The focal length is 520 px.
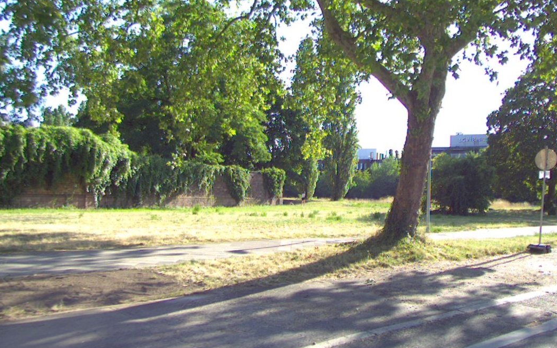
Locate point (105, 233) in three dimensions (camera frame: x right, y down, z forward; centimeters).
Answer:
(-470, 156, 1409)

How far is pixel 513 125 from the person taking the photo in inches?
1937

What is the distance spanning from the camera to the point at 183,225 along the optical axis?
60.1 feet

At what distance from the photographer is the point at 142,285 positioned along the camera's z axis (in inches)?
301

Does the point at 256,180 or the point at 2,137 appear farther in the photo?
the point at 256,180

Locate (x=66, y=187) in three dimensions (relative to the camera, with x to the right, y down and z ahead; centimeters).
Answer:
(-1264, 83, 3121)

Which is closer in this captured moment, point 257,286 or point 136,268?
point 257,286

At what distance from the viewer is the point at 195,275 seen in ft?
28.2

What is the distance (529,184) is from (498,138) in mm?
5196

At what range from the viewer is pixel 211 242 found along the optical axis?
13053 mm

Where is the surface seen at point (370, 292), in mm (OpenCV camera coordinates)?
(1439, 1788, 8112)

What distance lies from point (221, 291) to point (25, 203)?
2498 cm

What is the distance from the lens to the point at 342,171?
7241 cm

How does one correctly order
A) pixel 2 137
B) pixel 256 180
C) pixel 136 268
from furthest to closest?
pixel 256 180, pixel 2 137, pixel 136 268

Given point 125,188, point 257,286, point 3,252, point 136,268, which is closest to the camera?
point 257,286

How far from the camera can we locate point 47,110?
129ft

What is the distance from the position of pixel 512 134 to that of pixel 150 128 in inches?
1372

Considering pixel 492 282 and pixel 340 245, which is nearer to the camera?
pixel 492 282

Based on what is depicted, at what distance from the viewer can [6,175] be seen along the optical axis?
89.6ft

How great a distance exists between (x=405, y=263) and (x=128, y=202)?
93.1 feet

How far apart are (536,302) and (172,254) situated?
22.4 ft

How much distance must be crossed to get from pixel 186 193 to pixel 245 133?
6.89 metres

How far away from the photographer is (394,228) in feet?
41.5
